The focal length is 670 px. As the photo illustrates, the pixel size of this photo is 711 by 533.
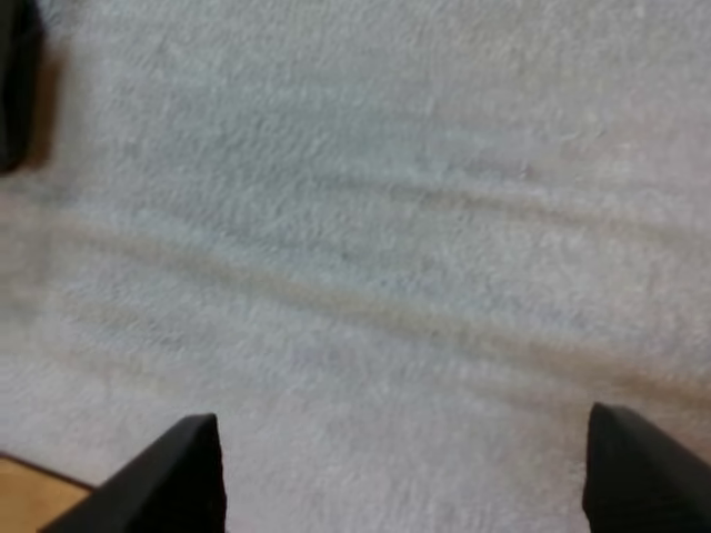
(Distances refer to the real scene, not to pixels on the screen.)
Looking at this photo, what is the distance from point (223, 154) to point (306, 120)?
0.186 ft

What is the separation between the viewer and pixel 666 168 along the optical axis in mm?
317

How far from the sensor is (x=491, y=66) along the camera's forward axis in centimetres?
35.4

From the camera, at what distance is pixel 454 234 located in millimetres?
350

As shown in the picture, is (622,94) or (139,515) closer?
(139,515)

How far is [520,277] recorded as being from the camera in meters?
0.335

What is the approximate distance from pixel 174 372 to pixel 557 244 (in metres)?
0.229

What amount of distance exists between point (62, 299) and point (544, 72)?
1.059ft

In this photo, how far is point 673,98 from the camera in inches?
12.61

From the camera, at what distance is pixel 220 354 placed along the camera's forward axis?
1.284ft

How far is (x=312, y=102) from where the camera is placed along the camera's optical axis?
0.391 meters

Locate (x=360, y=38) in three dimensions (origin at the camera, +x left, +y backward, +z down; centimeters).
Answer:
(0.2, -38.5, -13.6)

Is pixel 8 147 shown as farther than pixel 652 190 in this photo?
Yes

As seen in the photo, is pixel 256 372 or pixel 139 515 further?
pixel 256 372

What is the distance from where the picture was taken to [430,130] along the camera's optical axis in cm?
36.2

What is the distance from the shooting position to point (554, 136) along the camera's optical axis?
33.8cm

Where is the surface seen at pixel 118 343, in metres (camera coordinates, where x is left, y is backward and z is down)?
(0.151, -0.419, 0.041)

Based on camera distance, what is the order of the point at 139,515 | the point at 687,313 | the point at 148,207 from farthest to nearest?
1. the point at 148,207
2. the point at 687,313
3. the point at 139,515

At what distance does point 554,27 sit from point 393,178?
0.110m

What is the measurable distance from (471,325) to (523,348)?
28mm

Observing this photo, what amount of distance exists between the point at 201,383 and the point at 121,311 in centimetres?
7.4

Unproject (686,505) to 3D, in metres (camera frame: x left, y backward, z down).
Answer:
(-0.038, -0.081, 0.027)

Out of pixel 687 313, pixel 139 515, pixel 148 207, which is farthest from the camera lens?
pixel 148 207
